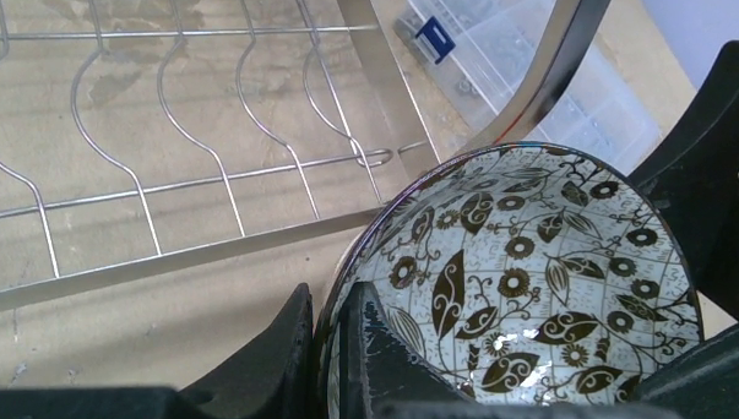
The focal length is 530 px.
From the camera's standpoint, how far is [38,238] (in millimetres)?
246

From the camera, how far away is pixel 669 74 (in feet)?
1.814

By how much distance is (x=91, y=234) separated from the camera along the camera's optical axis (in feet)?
0.842

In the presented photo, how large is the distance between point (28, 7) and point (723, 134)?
33.9cm

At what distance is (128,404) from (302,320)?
7.9 cm

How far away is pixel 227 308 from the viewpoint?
0.272 metres

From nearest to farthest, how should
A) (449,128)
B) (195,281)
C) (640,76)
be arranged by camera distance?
(195,281) → (449,128) → (640,76)

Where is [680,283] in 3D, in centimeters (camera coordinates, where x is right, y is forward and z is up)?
(8.9, 15.0, -2.1)

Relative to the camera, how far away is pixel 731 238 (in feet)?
0.669

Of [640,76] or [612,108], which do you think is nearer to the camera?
[612,108]

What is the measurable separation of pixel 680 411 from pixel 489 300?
0.055m

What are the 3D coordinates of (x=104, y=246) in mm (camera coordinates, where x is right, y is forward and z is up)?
(-130, 257, -18)

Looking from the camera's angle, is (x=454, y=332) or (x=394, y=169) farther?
(x=394, y=169)

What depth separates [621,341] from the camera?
0.516 feet

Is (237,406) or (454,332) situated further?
(454,332)

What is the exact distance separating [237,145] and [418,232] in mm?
192

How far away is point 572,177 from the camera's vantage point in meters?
0.146

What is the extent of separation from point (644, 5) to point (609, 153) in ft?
0.978

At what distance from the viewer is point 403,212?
0.135 metres

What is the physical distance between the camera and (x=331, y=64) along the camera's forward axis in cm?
36.1

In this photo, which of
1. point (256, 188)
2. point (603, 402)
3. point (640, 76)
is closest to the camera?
point (603, 402)

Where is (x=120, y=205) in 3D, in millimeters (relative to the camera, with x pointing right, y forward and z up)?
(-127, 267, 2)

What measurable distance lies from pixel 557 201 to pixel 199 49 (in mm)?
249
